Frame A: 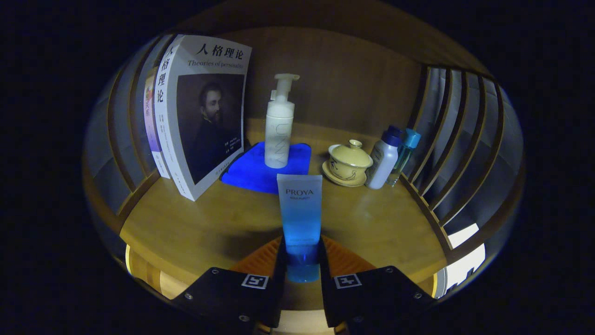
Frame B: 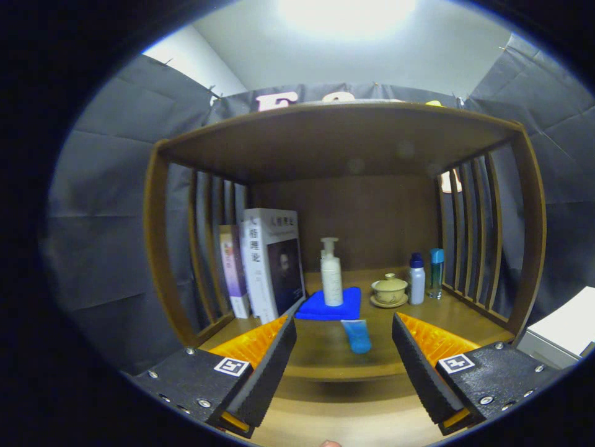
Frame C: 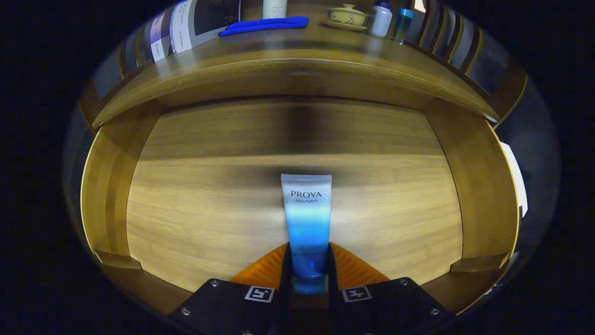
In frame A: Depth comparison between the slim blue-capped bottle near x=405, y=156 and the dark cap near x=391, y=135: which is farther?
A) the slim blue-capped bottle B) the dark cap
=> A)
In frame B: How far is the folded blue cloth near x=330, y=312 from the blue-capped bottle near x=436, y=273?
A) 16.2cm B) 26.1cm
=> B)
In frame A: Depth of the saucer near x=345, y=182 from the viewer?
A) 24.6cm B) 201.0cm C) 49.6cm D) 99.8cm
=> A)
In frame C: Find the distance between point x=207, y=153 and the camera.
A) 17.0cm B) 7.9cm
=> A)
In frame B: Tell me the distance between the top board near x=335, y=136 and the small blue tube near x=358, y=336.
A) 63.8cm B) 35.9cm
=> B)
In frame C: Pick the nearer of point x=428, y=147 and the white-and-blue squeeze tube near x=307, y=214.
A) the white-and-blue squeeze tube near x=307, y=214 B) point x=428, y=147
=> A)
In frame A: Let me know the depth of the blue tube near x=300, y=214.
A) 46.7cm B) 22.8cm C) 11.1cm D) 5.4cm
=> C)
